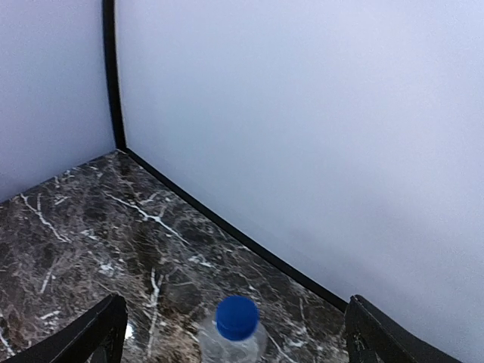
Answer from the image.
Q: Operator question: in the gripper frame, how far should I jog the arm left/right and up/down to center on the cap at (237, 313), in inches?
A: The alignment correction needed for the cap at (237, 313) in the gripper frame is 0.1 in right and 2.6 in down.
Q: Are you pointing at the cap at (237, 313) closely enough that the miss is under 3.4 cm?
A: No
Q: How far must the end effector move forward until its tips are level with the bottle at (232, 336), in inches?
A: 1.3 in along the approach axis.
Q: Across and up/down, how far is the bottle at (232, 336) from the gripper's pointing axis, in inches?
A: It's 0.1 in left and 3.0 in down in the gripper's frame.
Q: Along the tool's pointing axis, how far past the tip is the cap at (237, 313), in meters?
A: 0.047 m forward.
